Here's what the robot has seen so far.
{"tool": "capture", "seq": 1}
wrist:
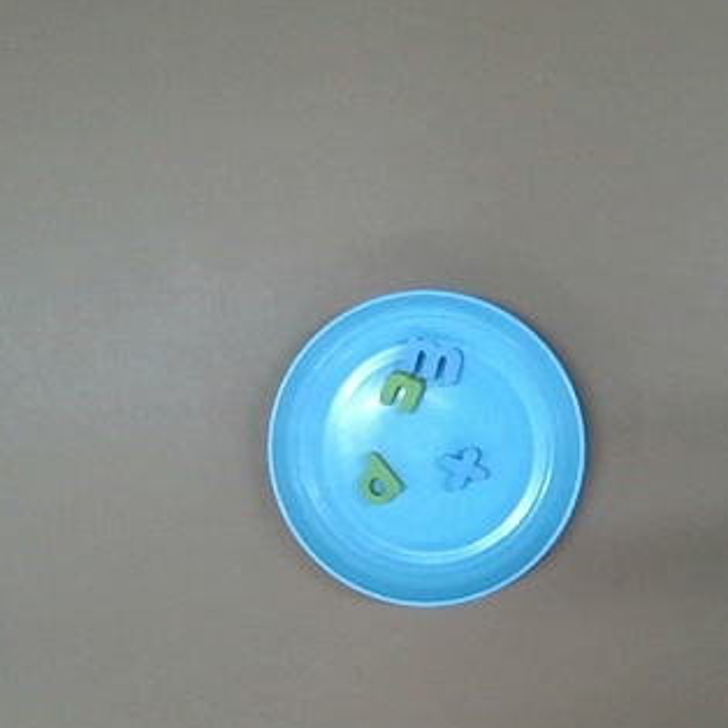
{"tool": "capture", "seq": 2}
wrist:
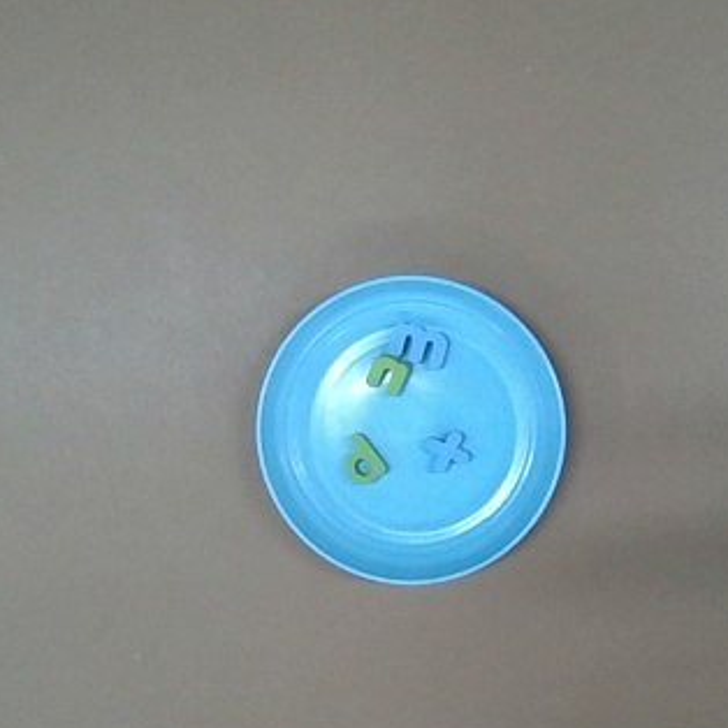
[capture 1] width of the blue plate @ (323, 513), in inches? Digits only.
7.9

